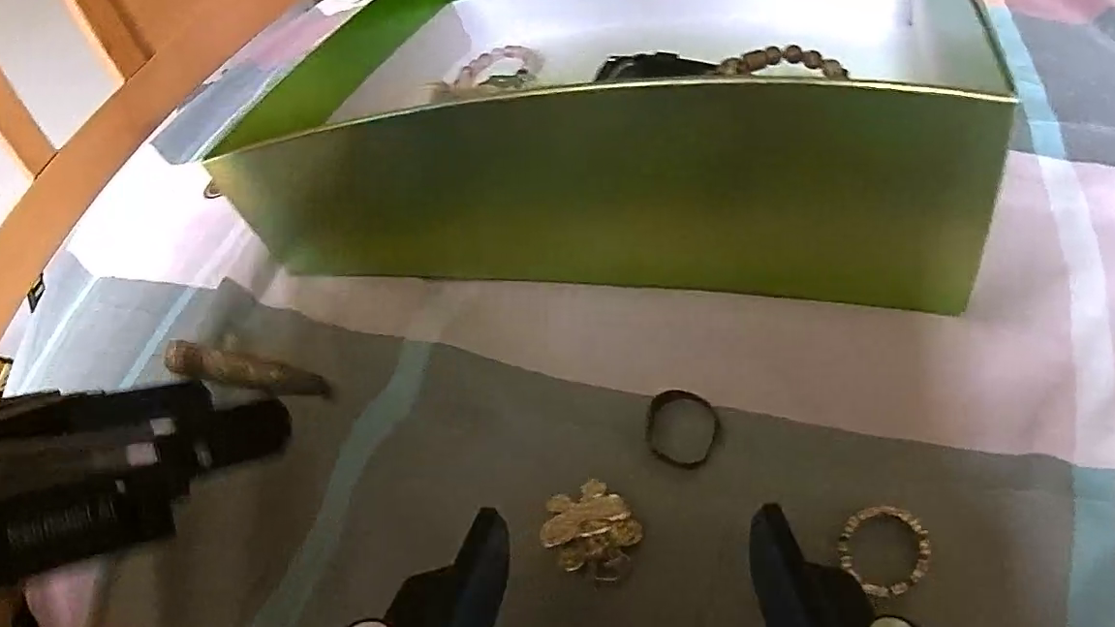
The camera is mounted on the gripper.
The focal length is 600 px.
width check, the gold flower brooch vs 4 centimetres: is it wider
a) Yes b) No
b) No
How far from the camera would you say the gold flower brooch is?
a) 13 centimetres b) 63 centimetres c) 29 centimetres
a) 13 centimetres
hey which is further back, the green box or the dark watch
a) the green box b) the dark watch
b) the dark watch
